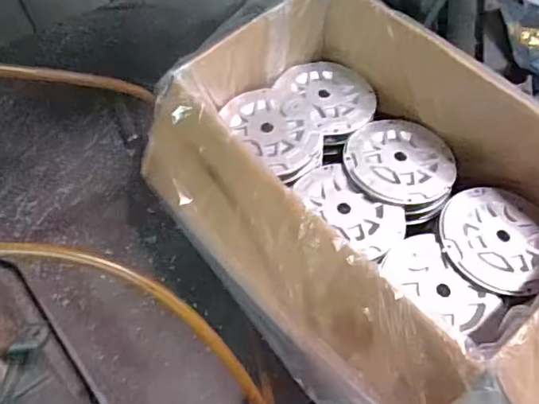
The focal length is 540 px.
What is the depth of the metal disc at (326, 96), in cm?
72.8
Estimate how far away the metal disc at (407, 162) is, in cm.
68.2
